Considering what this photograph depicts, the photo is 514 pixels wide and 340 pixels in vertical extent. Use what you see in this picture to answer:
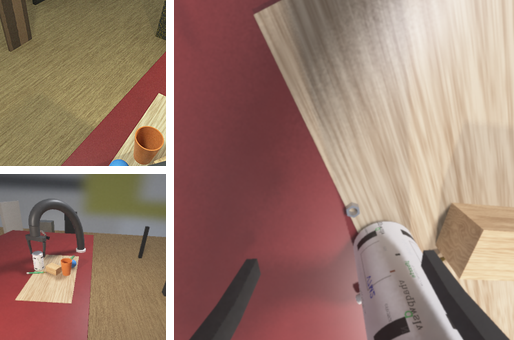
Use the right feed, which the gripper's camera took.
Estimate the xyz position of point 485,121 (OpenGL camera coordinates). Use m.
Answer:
(0.126, 0.043, -0.163)

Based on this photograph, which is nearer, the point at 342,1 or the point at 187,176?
the point at 342,1

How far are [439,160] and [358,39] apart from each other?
0.125 metres

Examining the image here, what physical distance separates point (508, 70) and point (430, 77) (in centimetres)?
6.4

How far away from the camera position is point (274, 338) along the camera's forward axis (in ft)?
0.857

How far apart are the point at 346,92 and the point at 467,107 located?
0.106 metres

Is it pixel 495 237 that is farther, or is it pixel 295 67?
pixel 495 237

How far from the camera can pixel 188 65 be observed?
0.434ft

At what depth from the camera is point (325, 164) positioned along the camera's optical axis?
169mm

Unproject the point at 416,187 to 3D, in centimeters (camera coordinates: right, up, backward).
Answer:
(7.3, -1.8, -18.3)

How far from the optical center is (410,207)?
191 millimetres

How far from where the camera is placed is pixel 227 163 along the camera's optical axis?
162mm

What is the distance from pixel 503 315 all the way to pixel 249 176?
402 millimetres

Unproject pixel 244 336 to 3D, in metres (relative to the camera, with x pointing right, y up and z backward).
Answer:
(-0.141, -0.237, -0.255)

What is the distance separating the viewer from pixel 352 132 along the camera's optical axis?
0.158 metres

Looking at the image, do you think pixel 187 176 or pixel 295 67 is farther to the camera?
pixel 187 176

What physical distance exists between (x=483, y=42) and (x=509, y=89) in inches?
1.84

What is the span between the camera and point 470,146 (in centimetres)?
17.1

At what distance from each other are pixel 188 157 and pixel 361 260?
18.1 centimetres

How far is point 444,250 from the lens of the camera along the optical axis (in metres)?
0.196

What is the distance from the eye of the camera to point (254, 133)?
15.4 centimetres
